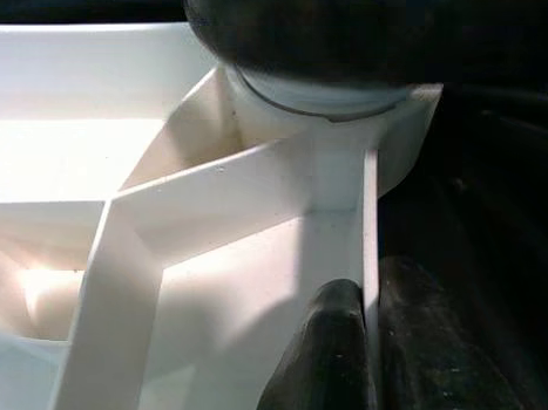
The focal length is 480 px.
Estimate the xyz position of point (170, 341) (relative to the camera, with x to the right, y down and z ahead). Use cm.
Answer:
(-2.5, 3.4, 12.0)

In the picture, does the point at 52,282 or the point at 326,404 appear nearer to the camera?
the point at 326,404

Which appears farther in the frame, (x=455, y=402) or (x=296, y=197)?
(x=296, y=197)

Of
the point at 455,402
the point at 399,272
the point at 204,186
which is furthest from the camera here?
the point at 204,186

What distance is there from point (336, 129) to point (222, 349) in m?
0.059

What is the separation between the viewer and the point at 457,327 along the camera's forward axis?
6.6 centimetres

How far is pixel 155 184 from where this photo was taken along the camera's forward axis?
11.1cm

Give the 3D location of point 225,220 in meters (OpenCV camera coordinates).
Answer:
(-0.012, 0.004, 0.129)

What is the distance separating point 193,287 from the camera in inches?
5.08

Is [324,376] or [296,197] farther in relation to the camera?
[296,197]

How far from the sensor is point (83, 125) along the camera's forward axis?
17.6cm

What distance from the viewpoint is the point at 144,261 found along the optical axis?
4.98 inches

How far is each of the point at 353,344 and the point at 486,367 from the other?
1.8 centimetres

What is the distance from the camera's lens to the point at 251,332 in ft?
0.388

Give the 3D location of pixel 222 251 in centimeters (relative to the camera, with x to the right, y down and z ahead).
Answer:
(-1.4, 1.3, 13.5)

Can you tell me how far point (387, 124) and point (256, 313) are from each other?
57 millimetres

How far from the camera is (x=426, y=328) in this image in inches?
2.56

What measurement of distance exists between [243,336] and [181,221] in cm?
3.3

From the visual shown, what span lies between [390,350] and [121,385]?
2.63 inches

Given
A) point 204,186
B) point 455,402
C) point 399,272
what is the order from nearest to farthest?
1. point 455,402
2. point 399,272
3. point 204,186

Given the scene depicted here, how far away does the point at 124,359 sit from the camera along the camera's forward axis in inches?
4.33

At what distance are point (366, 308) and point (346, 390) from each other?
2.1 centimetres

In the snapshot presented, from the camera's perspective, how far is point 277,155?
0.377ft
